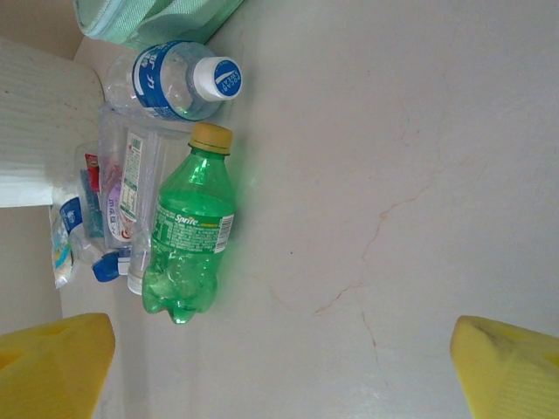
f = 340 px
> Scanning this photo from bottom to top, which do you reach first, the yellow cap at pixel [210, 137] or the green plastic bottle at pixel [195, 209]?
the green plastic bottle
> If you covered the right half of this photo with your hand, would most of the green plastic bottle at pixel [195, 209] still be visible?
yes
